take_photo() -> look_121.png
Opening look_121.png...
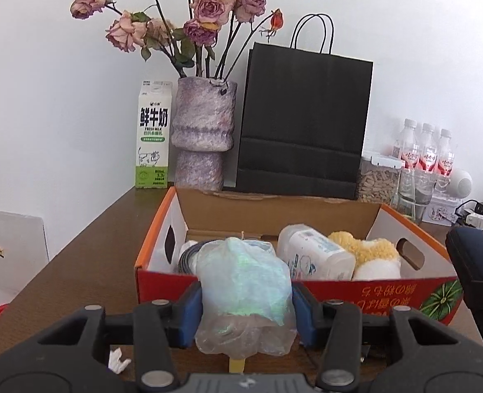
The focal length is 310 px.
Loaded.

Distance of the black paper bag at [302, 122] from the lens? about 604 mm
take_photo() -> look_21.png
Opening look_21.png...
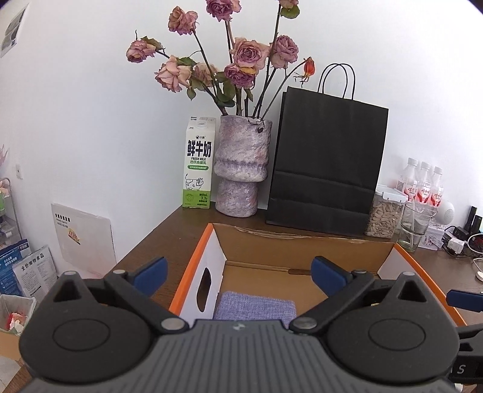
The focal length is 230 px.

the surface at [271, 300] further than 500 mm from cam no
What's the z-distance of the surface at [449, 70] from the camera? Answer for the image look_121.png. about 647 mm
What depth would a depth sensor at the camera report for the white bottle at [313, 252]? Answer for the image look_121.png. about 294 mm
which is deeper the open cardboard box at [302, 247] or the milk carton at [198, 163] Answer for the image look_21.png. the milk carton
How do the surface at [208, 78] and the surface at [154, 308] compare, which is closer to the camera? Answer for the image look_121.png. the surface at [154, 308]
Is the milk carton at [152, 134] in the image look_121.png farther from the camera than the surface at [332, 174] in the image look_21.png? yes
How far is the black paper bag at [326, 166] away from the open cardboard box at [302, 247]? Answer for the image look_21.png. about 232 mm
